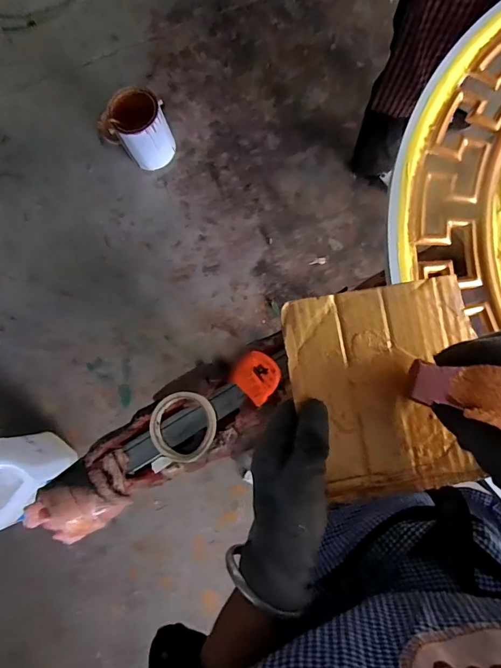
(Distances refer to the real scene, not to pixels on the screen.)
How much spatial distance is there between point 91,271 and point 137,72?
33.94 inches

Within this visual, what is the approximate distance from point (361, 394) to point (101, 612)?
1.41 metres

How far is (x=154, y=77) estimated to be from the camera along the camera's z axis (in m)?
1.70

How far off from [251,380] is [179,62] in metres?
1.71

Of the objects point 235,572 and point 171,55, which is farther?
point 171,55

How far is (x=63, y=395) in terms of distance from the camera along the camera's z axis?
140.1 cm

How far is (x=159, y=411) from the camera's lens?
572mm

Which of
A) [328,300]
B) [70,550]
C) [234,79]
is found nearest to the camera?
[328,300]

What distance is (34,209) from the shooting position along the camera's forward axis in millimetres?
1689

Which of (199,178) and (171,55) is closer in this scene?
(199,178)

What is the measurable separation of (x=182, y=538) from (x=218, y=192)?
1.23 m

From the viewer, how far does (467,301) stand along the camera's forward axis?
0.47 metres

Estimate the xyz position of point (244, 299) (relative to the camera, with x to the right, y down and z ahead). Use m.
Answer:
(-0.019, -0.115, 1.373)

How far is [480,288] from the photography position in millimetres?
460

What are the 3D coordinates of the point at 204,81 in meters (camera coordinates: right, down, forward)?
(-0.188, -1.046, 1.687)

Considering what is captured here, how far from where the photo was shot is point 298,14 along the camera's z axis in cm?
168.4

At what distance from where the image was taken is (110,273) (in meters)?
1.55

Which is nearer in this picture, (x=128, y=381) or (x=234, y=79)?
(x=128, y=381)

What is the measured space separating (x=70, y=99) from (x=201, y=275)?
922 mm

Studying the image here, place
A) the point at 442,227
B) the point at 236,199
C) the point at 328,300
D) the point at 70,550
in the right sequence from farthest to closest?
the point at 236,199 > the point at 70,550 > the point at 442,227 > the point at 328,300

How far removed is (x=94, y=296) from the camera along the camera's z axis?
1.54m

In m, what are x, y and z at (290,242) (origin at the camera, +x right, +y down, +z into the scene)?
(0.141, -0.323, 1.433)

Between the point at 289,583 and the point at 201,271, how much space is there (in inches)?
50.24
